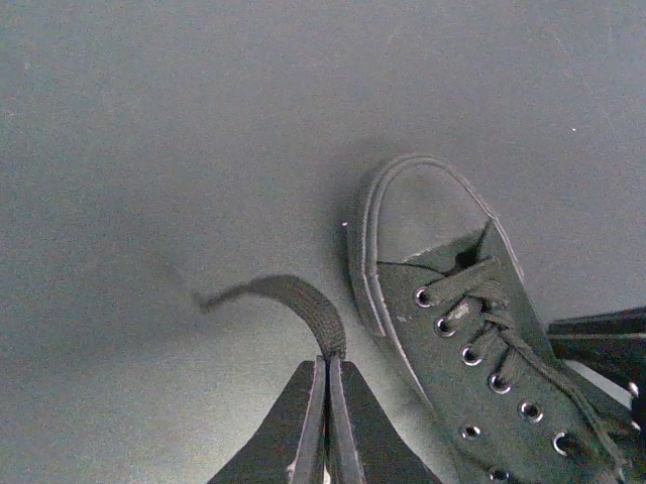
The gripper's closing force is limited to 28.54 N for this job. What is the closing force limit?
The closing force limit is 28.54 N.
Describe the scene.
A dark lace-up sneaker with metal eyelets lies on a plain grey surface. Black gripper fingers at the bottom edge pinch the end of a dark lace, which curves away to the left. Another black object reaches in from the right edge beside the shoe.
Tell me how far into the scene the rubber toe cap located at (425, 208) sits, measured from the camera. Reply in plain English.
Looks like 0.19 m.
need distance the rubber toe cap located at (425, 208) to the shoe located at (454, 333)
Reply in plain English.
I'd say 0.06 m.
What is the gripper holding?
the end of a dark shoelace
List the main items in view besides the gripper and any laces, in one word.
Shoe
